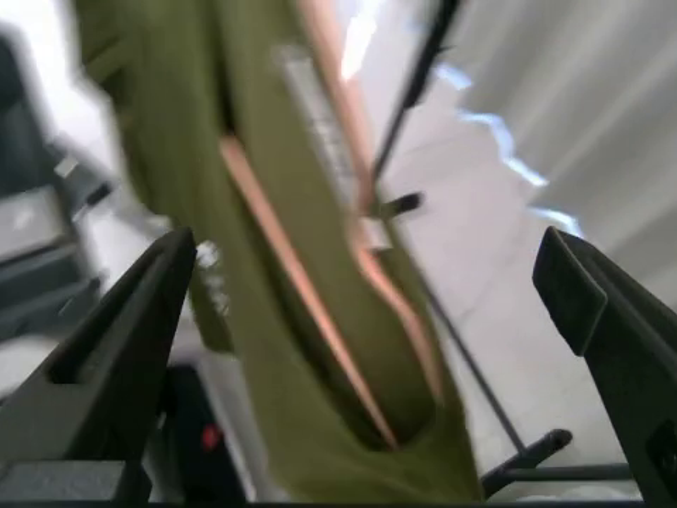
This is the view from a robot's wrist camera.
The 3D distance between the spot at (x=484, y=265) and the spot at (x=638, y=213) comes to 39.8 centimetres.
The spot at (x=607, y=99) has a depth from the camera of 114.4 centimetres.
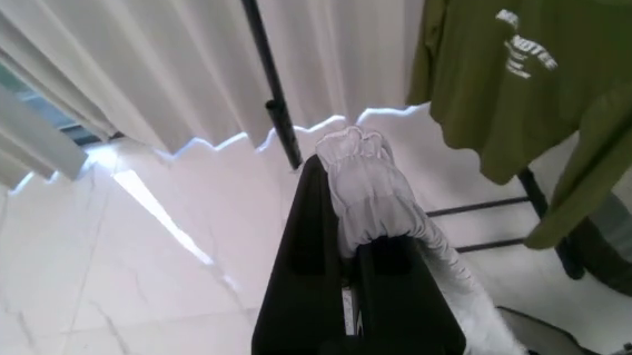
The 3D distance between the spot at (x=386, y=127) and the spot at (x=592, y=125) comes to 99.9 centimetres.
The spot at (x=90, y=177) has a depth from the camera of 162.9 centimetres.
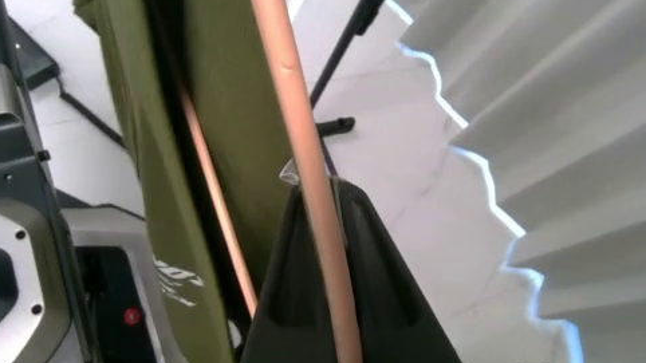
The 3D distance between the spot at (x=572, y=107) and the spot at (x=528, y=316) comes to 61.4 centimetres.
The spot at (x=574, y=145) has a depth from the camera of 118.2 centimetres.
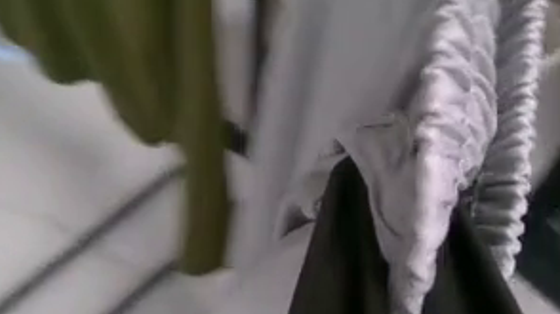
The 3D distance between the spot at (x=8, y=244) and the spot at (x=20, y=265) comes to 4.9 centimetres.
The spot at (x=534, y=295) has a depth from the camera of 66.4 centimetres.
